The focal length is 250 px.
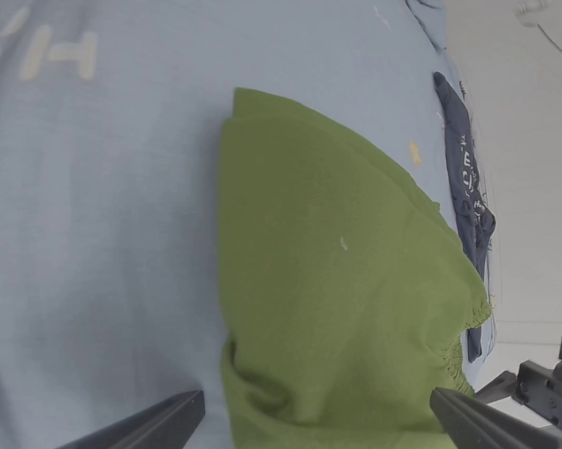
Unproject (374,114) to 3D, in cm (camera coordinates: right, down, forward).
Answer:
(8.8, -11.2, 22.6)

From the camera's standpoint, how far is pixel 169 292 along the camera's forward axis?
90 millimetres

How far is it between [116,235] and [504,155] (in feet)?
3.45

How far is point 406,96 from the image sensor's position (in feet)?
1.01

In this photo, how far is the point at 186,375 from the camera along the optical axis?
85mm

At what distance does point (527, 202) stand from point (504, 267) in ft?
0.79

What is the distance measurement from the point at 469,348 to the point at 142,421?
567 mm

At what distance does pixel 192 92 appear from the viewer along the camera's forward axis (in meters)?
0.11

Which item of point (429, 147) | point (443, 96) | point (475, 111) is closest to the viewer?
point (429, 147)

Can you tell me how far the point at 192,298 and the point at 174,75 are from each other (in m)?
0.10

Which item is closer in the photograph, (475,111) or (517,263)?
(517,263)

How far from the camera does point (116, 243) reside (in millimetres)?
82

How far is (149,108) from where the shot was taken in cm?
9.7

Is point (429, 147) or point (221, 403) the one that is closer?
point (221, 403)

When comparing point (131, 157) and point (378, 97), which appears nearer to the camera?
point (131, 157)

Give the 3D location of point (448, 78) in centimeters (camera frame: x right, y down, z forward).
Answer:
(52.7, -52.0, 66.6)

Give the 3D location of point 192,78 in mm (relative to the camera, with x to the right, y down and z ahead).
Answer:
(-44, -71, 112)

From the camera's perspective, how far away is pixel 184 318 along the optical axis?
91mm

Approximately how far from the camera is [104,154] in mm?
84

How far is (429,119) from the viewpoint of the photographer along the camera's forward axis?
371 millimetres

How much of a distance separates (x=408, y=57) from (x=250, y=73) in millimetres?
389

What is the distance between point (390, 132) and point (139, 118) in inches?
9.19

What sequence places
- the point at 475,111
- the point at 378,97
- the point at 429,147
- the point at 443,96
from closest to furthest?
1. the point at 378,97
2. the point at 429,147
3. the point at 443,96
4. the point at 475,111
